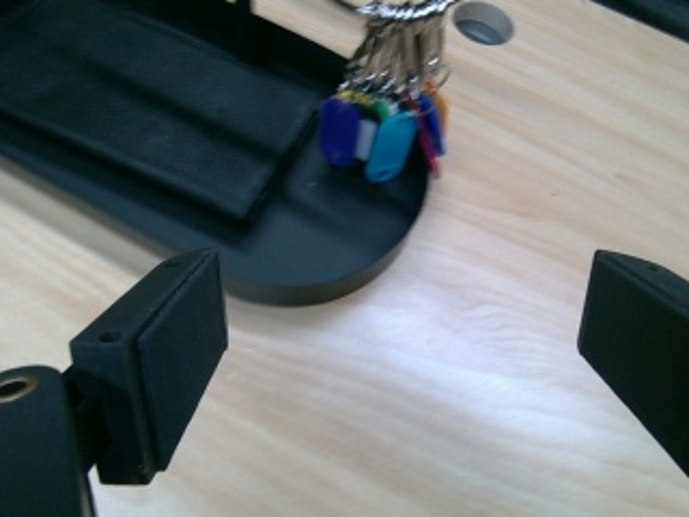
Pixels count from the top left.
(1) Which object, the surface at (x=158, y=33) or the surface at (x=375, y=154), has more distance to the camera?
Solution: The surface at (x=158, y=33).
(2) What's the depth to the surface at (x=476, y=263)? A rough figure will do.
Solution: Estimated at 266 mm.
(3) how far behind the surface at (x=588, y=373), depth-wise, is the surface at (x=584, y=199)? A rough figure will do.
Solution: 51 mm behind.
